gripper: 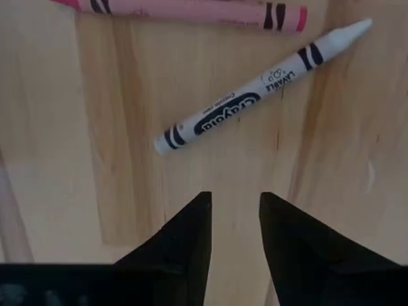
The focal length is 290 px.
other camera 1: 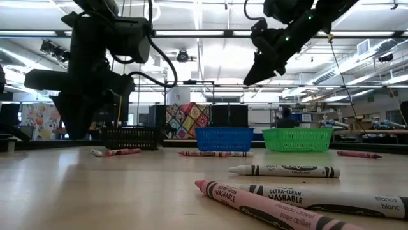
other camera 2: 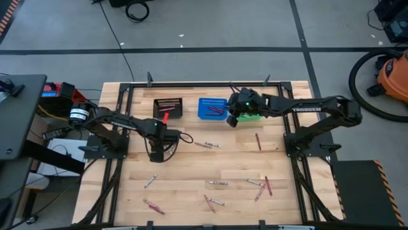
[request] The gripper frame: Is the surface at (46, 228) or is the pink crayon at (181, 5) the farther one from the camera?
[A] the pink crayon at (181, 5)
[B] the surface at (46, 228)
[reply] [B] the surface at (46, 228)
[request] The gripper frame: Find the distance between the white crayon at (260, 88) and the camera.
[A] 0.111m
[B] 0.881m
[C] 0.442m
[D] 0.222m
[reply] [A] 0.111m
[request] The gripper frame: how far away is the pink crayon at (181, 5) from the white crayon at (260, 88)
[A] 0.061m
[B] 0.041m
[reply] [B] 0.041m
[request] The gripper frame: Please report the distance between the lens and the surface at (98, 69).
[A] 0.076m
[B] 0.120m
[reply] [B] 0.120m
